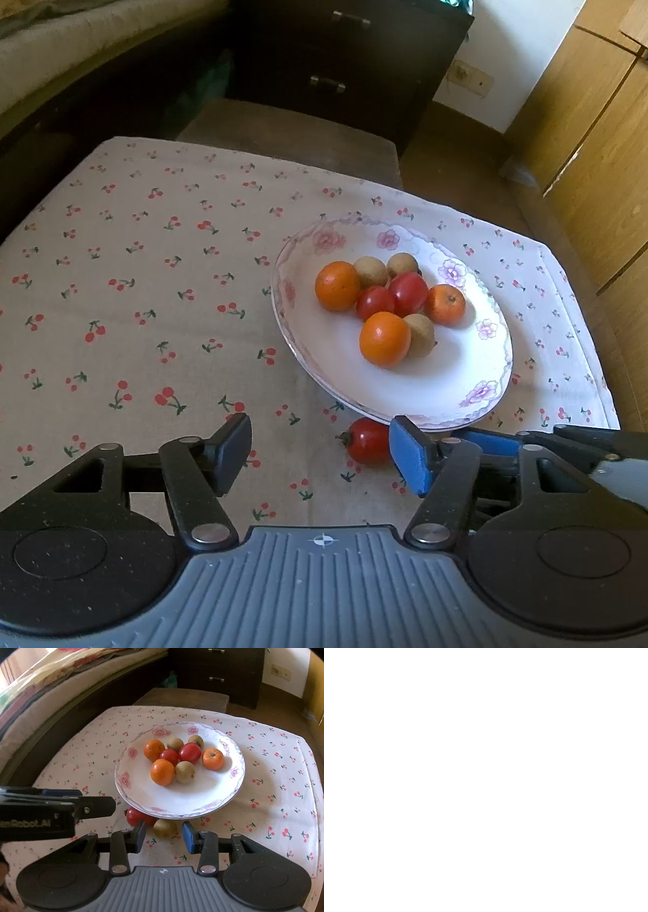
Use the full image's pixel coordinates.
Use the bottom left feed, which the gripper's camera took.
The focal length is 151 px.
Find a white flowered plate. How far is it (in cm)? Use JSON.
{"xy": [182, 798], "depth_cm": 19.7}
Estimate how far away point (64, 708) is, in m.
0.311
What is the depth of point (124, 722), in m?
0.345
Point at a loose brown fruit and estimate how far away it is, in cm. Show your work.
Position in the image: (165, 827)
Edge pixels: (153, 829), (177, 829)
Size in the image = 177 − 153 = 24 px
Physical size ≈ 2.8 cm
Distance from the camera = focal length × physical size ÷ size in the image = 151 × 2.8 ÷ 24 = 17.6 cm
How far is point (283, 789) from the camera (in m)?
0.183
